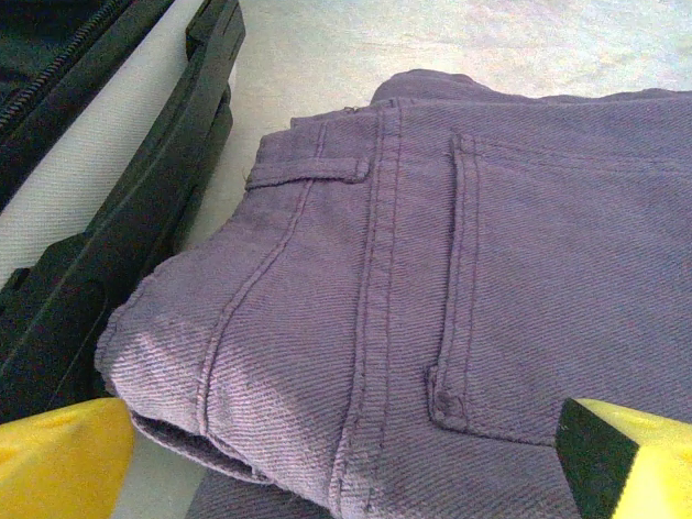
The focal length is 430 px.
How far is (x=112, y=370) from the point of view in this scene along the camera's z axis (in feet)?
0.360

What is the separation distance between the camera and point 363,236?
0.511ft

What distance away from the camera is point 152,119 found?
157 mm

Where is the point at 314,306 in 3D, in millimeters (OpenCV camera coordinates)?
(-10, 14, 131)

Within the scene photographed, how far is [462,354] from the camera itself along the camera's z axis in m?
0.130

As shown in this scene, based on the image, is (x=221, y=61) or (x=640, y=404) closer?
(x=640, y=404)

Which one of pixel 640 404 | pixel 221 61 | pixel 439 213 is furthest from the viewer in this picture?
pixel 221 61

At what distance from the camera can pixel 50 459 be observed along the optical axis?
6.8 cm

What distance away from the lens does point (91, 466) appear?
7.9 centimetres

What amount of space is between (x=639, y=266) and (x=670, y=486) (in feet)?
0.358

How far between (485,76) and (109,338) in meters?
0.265

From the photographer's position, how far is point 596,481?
0.081 meters

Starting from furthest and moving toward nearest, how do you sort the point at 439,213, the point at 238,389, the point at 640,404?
1. the point at 439,213
2. the point at 640,404
3. the point at 238,389

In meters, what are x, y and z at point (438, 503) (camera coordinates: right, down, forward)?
(0.022, 0.057, 0.101)

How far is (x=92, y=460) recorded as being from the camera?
3.11 inches

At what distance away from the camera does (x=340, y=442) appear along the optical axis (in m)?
0.105

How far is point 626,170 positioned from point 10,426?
0.215m

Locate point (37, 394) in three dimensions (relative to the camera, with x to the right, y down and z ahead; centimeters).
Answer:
(-7.4, 3.2, 10.2)

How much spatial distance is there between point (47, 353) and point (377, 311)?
8.9 centimetres

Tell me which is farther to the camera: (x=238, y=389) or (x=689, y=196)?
(x=689, y=196)

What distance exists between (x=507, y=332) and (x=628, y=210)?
0.078 meters

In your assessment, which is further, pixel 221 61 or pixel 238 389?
pixel 221 61

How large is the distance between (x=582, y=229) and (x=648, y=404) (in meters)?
0.065
